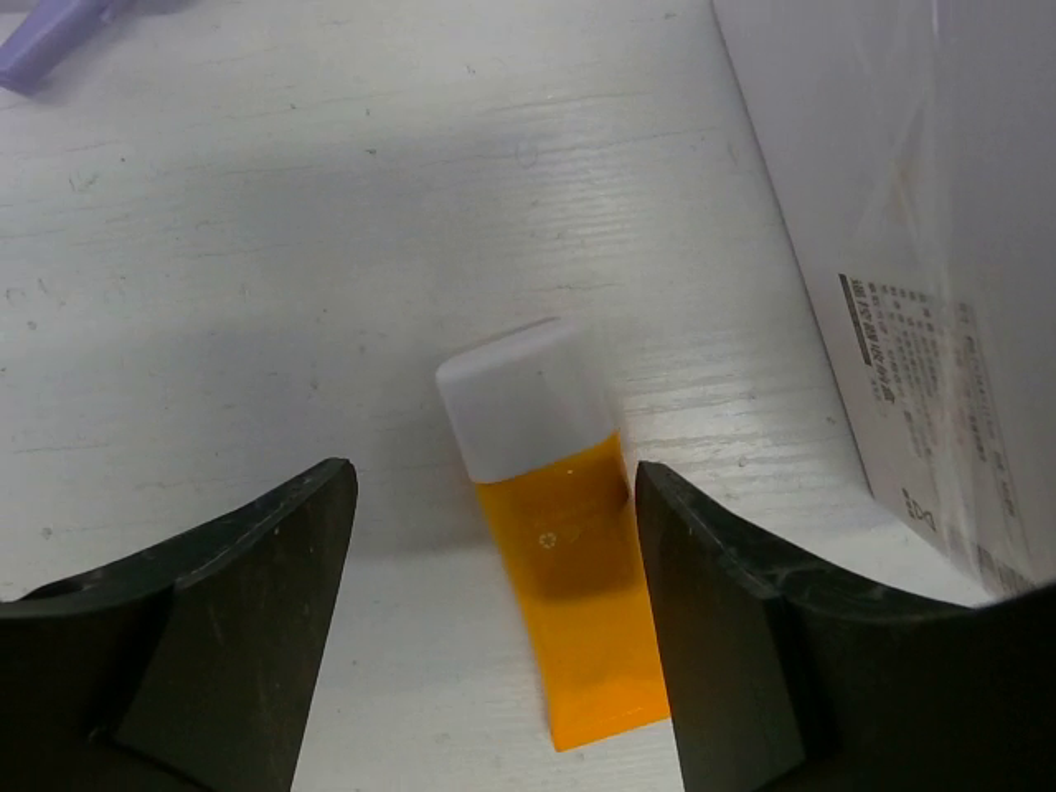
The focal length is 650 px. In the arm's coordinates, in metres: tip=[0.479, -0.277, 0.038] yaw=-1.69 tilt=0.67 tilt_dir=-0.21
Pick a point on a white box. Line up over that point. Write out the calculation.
White box: at (903, 114)
Where the gripper would land: (492, 472)
Offset right in the image ~ 0.058 m
Offset up in the image ~ 0.069 m
Image right, in the arm's axes = (cos(yaw), sin(yaw)) = (cos(-1.69), sin(-1.69)) = (-0.119, -0.993)
Image up, in the arm's axes = (-sin(yaw), cos(yaw)) = (0.993, -0.119)
Move = offset right * image right + offset up * image up = 0.058 * (-0.119, -0.993) + 0.069 * (0.993, -0.119) = (0.062, -0.066) m
New position = tip + move = (0.479, -0.277) + (0.062, -0.066) = (0.541, -0.343) m
Distance to move = sqrt(0.062**2 + (-0.066)**2) = 0.091 m
Lined up to begin with (within 0.02 m)? 0.091 >= 0.02, so no
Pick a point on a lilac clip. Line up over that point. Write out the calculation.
Lilac clip: at (27, 48)
Where the gripper would land: (492, 472)
Offset right in the image ~ -0.096 m
Offset up in the image ~ 0.091 m
Image right, in the arm's axes = (cos(yaw), sin(yaw)) = (cos(-1.69), sin(-1.69)) = (-0.119, -0.993)
Image up, in the arm's axes = (-sin(yaw), cos(yaw)) = (0.993, -0.119)
Move = offset right * image right + offset up * image up = -0.096 * (-0.119, -0.993) + 0.091 * (0.993, -0.119) = (0.102, 0.084) m
New position = tip + move = (0.479, -0.277) + (0.102, 0.084) = (0.581, -0.193) m
Distance to move = sqrt(0.102**2 + 0.084**2) = 0.132 m
Lined up to begin with (within 0.02 m)? 0.132 >= 0.02, so no
